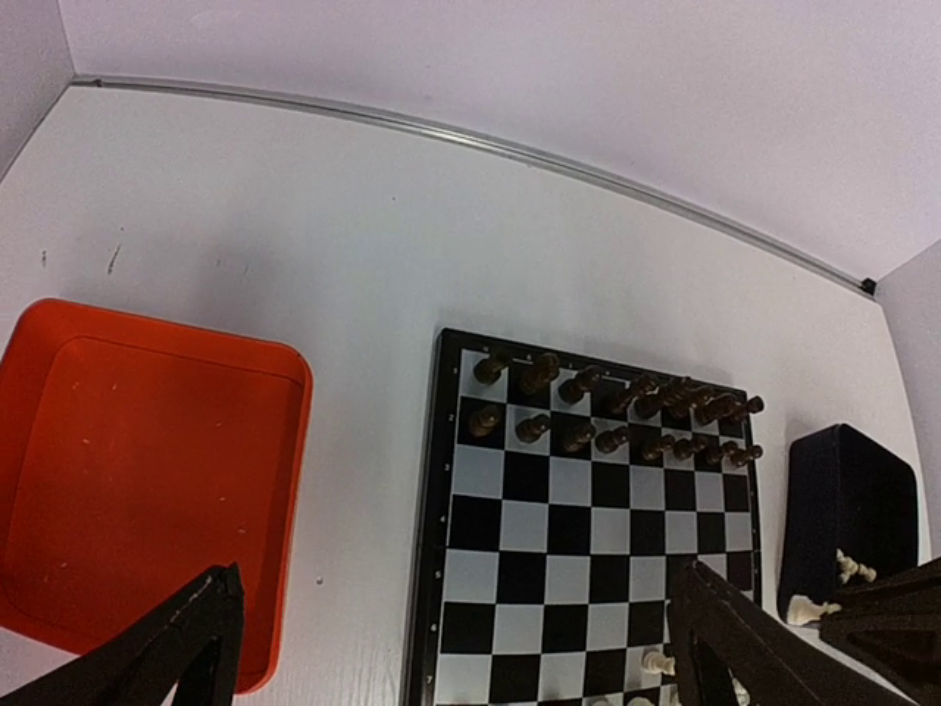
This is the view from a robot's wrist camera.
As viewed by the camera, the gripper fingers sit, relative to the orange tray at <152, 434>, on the right.
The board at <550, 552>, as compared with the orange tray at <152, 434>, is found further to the right in the image.
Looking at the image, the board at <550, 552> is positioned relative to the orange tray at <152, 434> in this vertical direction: down.
